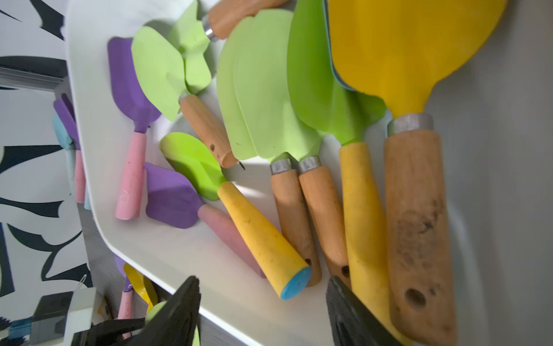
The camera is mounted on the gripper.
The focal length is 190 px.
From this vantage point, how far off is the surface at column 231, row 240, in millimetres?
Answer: 179
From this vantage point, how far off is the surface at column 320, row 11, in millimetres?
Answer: 114
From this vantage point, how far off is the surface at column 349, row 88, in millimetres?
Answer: 115
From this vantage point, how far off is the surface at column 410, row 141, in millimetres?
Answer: 85
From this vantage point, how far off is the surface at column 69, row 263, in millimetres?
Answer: 549
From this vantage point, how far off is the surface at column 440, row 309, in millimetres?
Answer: 72
